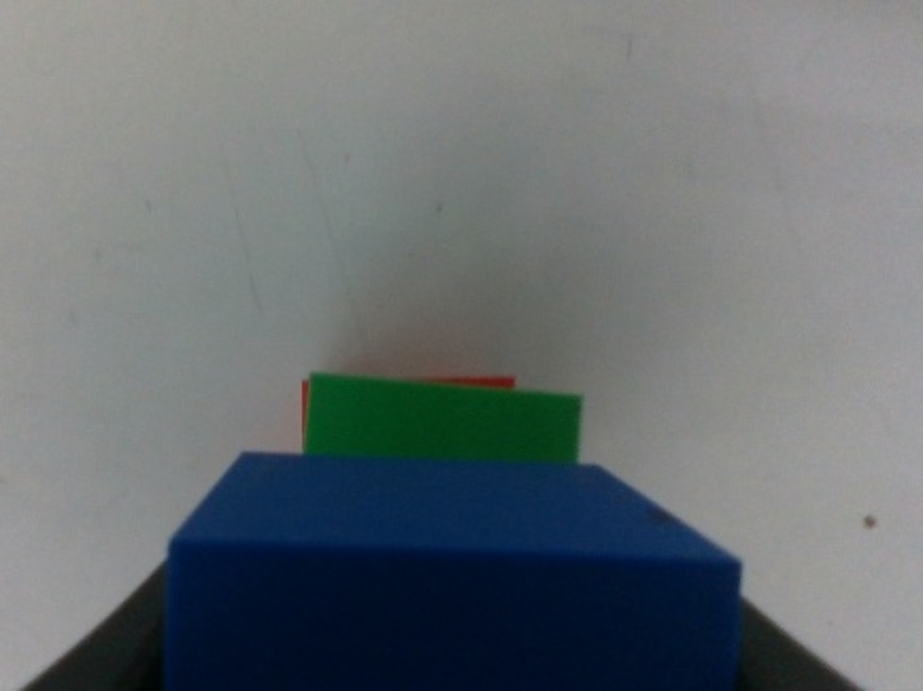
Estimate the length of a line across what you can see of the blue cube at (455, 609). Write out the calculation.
True size: about 5.7 cm
Endpoints: (166, 609), (739, 609)
Size in the image = 739 - 166 = 573 px
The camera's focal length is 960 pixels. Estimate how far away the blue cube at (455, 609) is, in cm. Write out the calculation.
Distance from the camera = focal length * true size / size in the image = 960 * 5.7 / 573 = 9.5 cm
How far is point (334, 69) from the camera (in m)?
0.277
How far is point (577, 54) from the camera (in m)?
0.283
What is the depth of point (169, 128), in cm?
27.2
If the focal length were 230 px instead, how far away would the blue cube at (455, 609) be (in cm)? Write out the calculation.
Distance from the camera = focal length * true size / size in the image = 230 * 5.7 / 573 = 2.3 cm
